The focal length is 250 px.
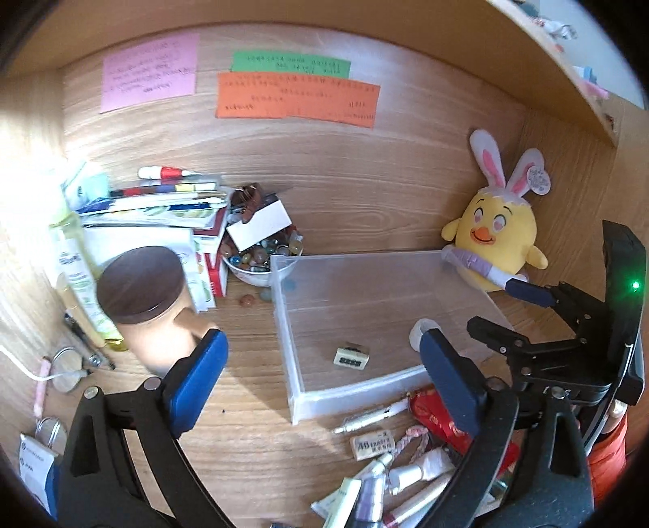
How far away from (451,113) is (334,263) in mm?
304

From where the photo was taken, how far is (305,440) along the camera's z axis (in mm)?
189

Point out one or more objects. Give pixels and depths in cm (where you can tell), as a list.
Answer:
- slim silver pen-like tube (370, 418): 20.5 cm
- red foil packet (435, 412): 18.8 cm
- clear rectangular plastic box (290, 365)
- small cream stamp-like block (352, 355): 24.2 cm

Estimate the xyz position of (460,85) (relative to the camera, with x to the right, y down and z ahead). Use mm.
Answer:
(213, -279, 273)

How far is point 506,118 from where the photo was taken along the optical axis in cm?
31.2

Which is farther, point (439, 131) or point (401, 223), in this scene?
point (401, 223)

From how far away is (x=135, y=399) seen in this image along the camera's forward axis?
0.178 ft

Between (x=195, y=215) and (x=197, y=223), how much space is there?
1.5 centimetres

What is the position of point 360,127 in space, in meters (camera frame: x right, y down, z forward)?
(0.050, -0.186, 0.305)

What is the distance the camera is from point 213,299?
291mm

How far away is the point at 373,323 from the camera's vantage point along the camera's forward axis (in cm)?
31.3

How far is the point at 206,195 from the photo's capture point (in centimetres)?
23.3

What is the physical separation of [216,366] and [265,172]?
28.6cm

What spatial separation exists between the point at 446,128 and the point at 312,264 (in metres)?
0.30

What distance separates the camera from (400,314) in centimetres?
33.0

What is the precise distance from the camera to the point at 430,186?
38.8cm

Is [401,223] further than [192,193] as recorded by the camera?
Yes

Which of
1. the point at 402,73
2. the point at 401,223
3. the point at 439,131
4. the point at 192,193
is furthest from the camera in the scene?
the point at 401,223
